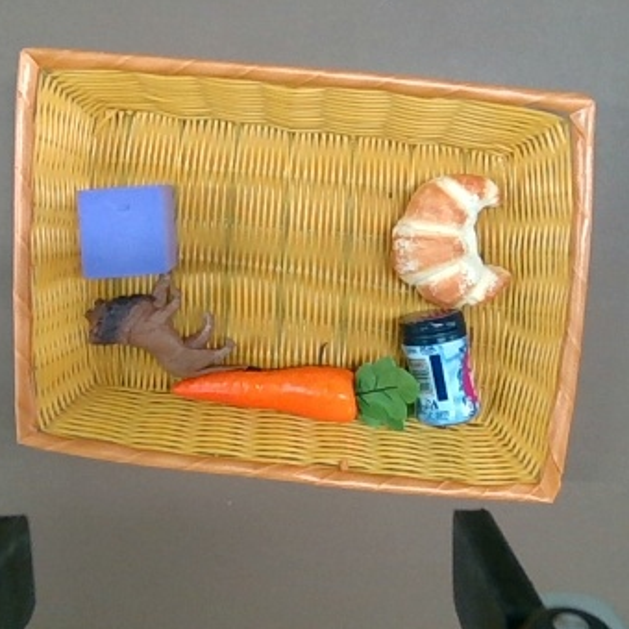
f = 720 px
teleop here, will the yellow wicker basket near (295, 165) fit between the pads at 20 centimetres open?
No
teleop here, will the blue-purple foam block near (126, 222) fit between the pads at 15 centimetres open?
Yes
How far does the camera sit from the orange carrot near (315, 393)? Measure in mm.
Around 537 millimetres
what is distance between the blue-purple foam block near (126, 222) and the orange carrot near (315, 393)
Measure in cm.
Around 18.6 centimetres
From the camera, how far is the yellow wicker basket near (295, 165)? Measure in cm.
Around 54.7 centimetres
